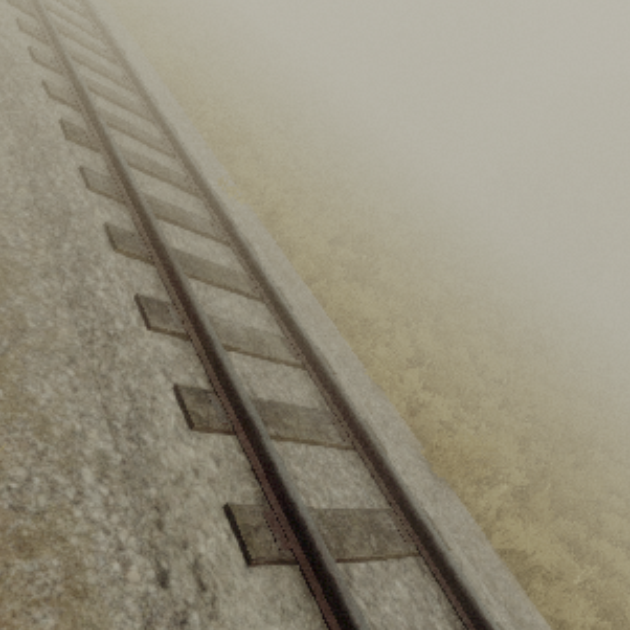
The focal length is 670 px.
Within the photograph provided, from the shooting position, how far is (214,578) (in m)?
4.20

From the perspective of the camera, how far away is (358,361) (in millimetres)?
9070

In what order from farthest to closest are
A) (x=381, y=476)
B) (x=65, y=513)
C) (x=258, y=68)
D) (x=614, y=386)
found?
(x=258, y=68), (x=614, y=386), (x=381, y=476), (x=65, y=513)

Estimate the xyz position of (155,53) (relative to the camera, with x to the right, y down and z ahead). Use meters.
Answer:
(-3.96, -6.58, 16.16)

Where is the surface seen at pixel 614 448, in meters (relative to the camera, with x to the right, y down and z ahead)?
(7.19, 3.11, 16.35)

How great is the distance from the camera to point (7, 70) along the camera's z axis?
825 cm

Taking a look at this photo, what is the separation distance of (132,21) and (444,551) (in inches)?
591

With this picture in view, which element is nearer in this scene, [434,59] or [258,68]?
[258,68]

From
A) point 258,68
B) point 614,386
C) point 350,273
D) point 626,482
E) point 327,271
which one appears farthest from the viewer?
point 258,68

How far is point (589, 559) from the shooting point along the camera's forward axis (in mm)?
9355

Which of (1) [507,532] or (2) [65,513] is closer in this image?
(2) [65,513]

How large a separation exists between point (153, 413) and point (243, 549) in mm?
1164

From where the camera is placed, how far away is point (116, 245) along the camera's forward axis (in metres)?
6.35

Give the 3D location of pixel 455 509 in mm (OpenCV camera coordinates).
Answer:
(1511, 2025, 7429)

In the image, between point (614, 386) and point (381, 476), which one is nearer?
point (381, 476)

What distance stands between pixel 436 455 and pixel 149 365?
12.8 feet

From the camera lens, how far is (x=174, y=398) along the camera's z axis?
5229mm

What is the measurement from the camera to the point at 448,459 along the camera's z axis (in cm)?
780

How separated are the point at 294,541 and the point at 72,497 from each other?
59.5 inches
